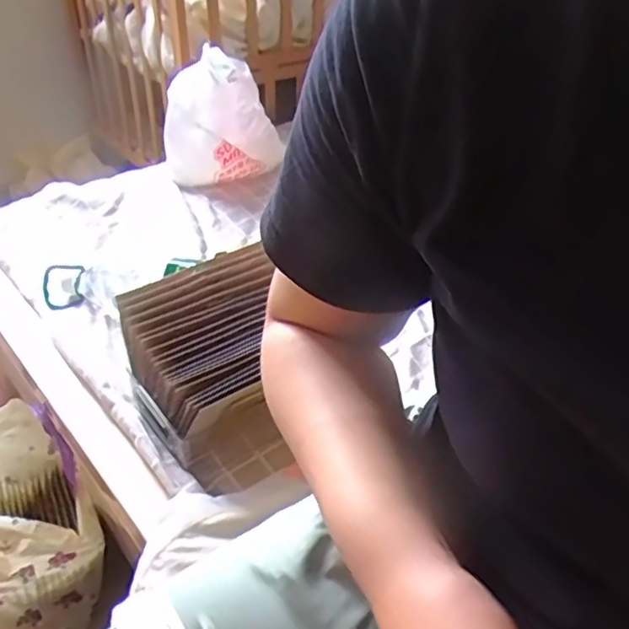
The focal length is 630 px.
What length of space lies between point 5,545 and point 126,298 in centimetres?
40.6

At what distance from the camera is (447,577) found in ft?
0.862

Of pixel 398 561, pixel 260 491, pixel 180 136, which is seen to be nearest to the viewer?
pixel 398 561

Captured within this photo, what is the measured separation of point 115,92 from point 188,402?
1281mm

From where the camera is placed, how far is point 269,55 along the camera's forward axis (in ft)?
4.525

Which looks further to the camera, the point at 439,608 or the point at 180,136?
the point at 180,136

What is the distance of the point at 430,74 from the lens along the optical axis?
24.2 cm

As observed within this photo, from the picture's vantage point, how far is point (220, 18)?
124.2 centimetres

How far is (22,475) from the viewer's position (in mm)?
1014

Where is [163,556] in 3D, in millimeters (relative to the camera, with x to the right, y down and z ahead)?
(-129, 208, 537)

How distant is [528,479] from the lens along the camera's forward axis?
29.4 centimetres

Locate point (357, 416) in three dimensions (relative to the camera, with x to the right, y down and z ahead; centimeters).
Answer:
(2.5, 5.9, 35.8)

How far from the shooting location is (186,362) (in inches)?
23.25

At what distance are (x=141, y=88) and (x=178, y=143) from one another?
575mm

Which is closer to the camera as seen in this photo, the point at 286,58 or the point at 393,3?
the point at 393,3

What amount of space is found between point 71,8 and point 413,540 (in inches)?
59.92

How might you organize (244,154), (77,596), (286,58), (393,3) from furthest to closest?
(286,58)
(244,154)
(77,596)
(393,3)

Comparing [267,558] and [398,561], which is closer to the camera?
[398,561]

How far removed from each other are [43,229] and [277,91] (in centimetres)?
63.8

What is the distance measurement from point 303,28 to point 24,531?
3.676 feet

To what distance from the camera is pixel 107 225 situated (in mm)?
1044

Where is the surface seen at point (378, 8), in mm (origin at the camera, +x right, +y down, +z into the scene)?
(26, -123, 252)

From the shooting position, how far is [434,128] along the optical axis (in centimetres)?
25.0
